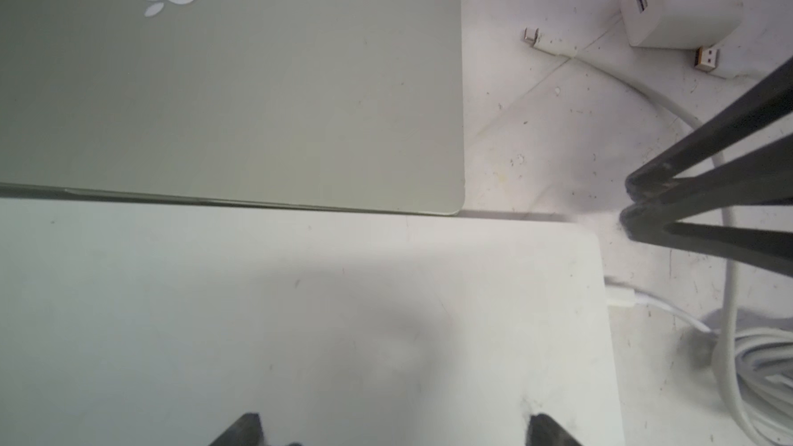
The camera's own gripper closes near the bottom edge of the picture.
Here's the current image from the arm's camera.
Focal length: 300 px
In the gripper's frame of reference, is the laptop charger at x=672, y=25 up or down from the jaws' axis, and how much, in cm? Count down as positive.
-13.0
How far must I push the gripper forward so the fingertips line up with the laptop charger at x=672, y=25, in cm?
17.9
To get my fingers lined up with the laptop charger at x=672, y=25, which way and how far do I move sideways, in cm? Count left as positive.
-18.0
